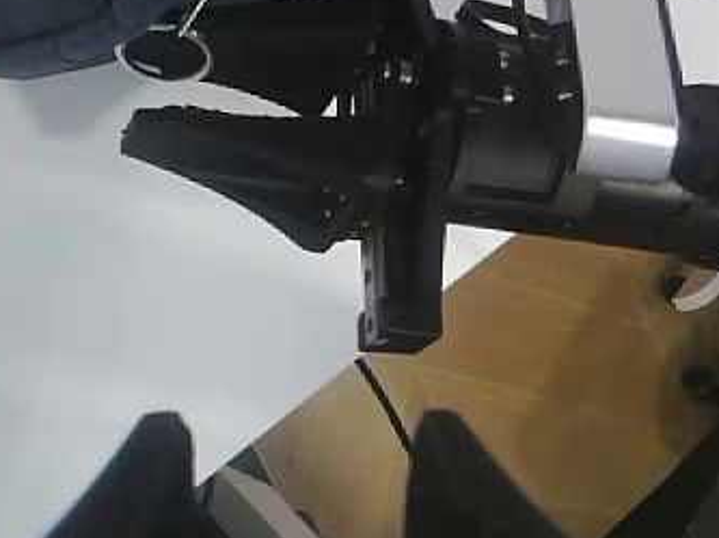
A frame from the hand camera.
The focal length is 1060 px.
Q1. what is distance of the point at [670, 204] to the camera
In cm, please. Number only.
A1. 29.9

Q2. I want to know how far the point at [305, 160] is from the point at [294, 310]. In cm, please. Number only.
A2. 18.2

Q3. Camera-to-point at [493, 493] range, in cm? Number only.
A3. 9.9

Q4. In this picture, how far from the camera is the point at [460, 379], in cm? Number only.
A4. 150.1

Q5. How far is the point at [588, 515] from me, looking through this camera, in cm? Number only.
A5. 166.5

